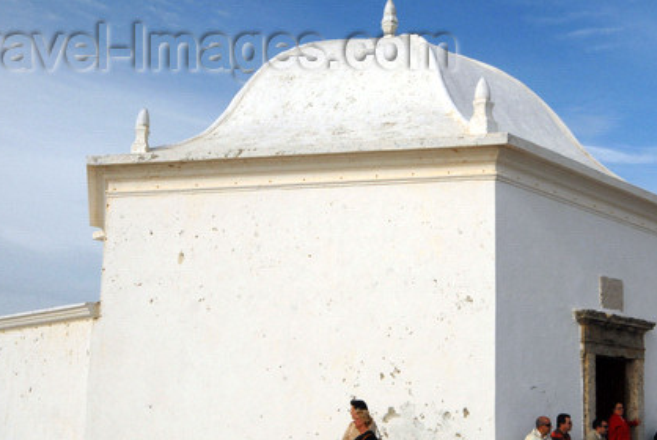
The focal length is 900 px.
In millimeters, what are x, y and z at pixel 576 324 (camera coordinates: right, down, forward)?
(3043, 1283, 10844)

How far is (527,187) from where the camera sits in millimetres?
10442

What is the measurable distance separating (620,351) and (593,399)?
921 millimetres

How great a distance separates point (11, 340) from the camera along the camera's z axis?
13107 mm

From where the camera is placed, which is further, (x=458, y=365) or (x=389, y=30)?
(x=389, y=30)

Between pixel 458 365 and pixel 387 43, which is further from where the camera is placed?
pixel 387 43

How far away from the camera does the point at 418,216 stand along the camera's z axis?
33.7 feet

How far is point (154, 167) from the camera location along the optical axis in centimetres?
1133

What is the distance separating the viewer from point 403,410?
9.84 m

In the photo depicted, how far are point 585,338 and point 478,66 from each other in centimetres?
451

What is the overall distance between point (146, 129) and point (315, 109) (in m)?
2.19

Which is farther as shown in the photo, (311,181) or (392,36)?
(392,36)

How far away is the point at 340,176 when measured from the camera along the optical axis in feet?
34.9

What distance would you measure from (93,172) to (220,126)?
178 cm

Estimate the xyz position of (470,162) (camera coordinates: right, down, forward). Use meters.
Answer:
(1.61, -0.65, 10.15)

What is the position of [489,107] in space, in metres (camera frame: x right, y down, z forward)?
(1.88, -1.31, 10.45)

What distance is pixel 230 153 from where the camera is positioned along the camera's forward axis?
1086 cm

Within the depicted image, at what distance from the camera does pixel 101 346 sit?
11.2m

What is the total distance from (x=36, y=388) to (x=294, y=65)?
5.67m

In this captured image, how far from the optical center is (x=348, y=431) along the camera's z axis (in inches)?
347

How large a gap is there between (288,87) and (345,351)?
4.22 meters
